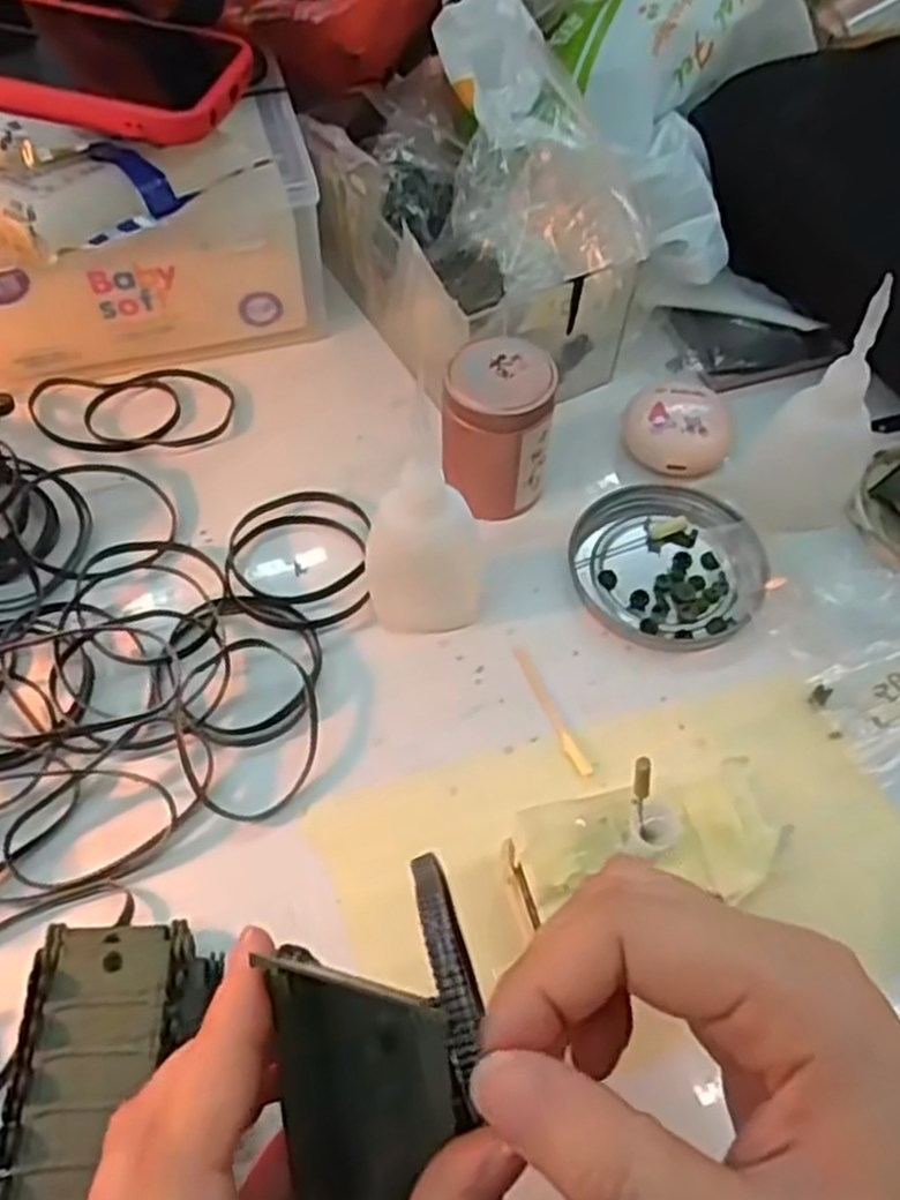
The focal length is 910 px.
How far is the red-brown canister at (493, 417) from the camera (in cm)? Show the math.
Endpoints: (508, 336), (481, 520)
True size ≈ 7.7 cm
Apparent size = √((508 − 481)² + (520 − 336)²) = 186 px
Depth = focal length × true size ÷ apparent size = 910 × 7.7 ÷ 186 = 37.7 cm
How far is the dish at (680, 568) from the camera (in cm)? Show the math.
Endpoints: (569, 567), (769, 567)
True size ≈ 8.3 cm
Apparent size = 769 − 569 = 200 px
Depth = focal length × true size ÷ apparent size = 910 × 8.3 ÷ 200 = 37.8 cm
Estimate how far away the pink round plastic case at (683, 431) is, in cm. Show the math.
Endpoints: (621, 430), (732, 430)
True size ≈ 5.0 cm
Apparent size = 732 − 621 = 111 px
Depth = focal length × true size ÷ apparent size = 910 × 5.0 ÷ 111 = 41.0 cm
